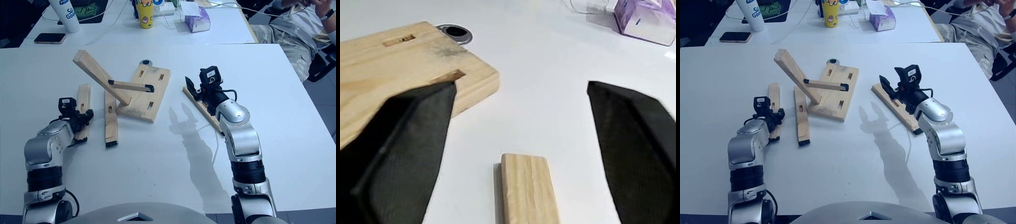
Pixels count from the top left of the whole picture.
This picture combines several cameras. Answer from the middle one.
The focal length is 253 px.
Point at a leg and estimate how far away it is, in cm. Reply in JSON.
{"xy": [532, 210], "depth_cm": 17.0}
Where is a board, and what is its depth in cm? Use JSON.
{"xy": [342, 83], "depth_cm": 21.9}
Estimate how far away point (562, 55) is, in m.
0.377
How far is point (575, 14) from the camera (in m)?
0.523
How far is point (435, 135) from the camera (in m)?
0.084
